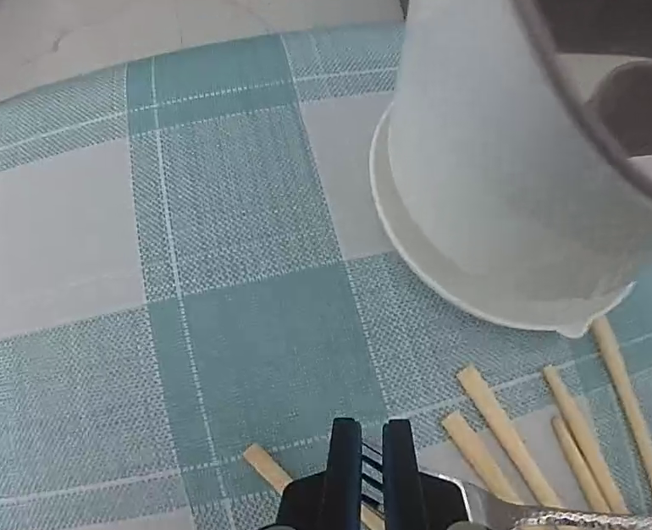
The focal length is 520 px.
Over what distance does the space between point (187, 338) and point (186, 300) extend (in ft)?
0.044

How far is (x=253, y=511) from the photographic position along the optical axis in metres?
0.153

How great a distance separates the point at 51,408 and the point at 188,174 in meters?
0.100

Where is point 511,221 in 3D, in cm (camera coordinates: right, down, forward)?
(4.4, -1.1, 12.0)

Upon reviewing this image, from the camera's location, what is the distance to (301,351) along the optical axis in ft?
0.569

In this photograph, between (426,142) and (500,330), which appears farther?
(500,330)

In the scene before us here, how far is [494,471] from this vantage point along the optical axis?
159 millimetres

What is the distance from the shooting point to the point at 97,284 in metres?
0.176

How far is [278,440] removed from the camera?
0.162 metres

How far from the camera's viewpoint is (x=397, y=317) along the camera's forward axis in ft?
0.590

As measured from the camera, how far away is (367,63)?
22.2 cm

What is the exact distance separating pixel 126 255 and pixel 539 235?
0.456 feet

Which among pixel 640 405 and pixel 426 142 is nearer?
pixel 426 142

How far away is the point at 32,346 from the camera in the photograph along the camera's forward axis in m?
0.165

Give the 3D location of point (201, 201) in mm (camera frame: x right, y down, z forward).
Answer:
(-46, -24, 191)

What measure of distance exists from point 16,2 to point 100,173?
0.915 metres

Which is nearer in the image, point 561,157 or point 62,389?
point 561,157

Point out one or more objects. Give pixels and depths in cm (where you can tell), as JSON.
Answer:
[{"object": "white divided utensil holder", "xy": [571, 54]}, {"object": "silver fork", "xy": [613, 521], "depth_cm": 15.2}, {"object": "teal checked tablecloth", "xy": [130, 274], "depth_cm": 17.9}]
